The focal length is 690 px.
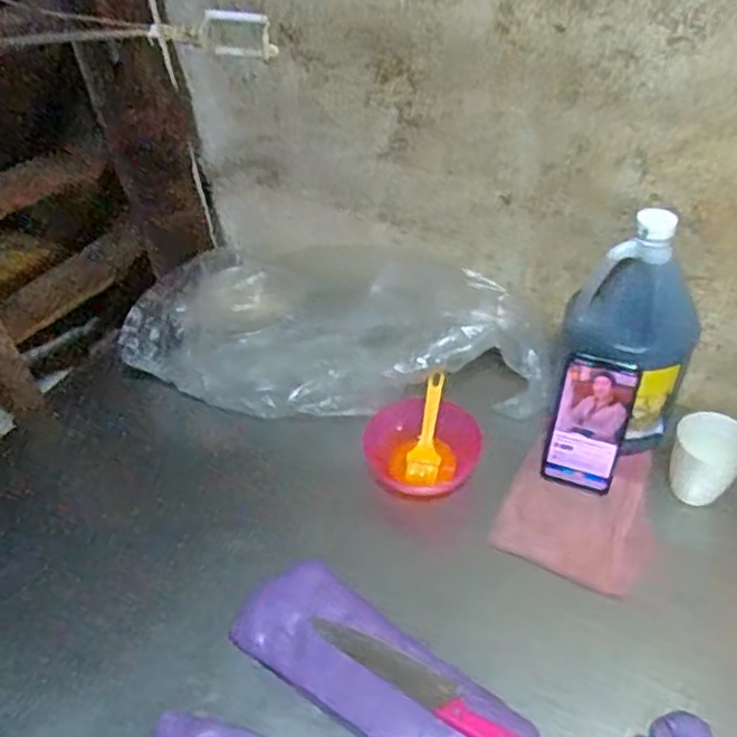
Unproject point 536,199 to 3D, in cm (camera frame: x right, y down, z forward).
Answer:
(21.1, -21.2, 86.7)

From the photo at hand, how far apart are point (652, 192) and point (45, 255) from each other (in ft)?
3.036

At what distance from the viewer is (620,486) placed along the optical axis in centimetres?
82.4

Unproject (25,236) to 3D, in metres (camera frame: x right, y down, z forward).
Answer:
(-0.546, -0.210, 1.099)

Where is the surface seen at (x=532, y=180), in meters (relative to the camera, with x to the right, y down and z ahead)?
(0.202, -0.232, 0.854)

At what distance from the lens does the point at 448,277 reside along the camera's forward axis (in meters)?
0.993

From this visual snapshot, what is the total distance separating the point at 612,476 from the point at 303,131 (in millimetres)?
631

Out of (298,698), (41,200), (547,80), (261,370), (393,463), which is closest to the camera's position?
(298,698)

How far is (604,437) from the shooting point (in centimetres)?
78.9

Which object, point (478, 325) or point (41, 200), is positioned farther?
point (41, 200)

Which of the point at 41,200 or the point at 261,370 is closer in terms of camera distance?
the point at 261,370

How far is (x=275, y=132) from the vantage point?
3.352ft

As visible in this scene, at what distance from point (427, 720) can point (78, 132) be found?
928mm

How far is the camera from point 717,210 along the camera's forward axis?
75.5cm

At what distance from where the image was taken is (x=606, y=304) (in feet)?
2.551

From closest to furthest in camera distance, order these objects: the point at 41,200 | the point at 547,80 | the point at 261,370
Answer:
the point at 547,80
the point at 261,370
the point at 41,200

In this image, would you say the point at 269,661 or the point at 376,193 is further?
the point at 376,193

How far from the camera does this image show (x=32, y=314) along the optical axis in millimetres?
1206

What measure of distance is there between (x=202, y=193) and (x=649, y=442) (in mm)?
799

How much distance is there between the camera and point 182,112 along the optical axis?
1.076 m

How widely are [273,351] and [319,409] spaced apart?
0.152 metres

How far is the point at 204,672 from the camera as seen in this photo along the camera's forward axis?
0.675 metres

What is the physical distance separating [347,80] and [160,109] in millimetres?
339
